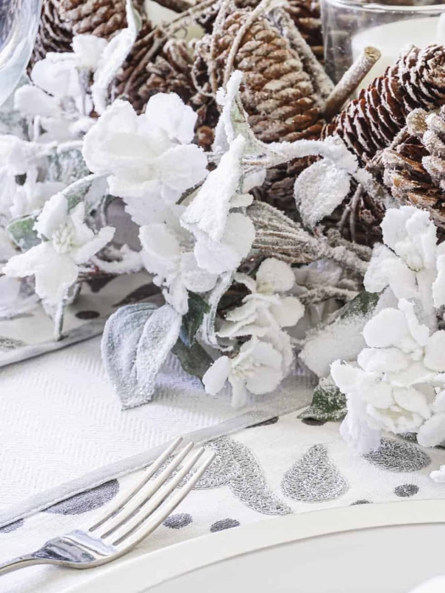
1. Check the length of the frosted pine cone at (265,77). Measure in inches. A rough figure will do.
I'd guess 3 inches.
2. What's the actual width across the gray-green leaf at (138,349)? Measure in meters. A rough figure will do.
About 0.03 meters, judging by the image.
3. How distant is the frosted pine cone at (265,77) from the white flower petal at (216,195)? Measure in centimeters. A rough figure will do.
~10 centimeters
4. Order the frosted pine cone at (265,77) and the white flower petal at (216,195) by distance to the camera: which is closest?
The white flower petal is in front.
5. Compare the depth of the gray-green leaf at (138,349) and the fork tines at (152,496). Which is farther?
The gray-green leaf is the more distant one.
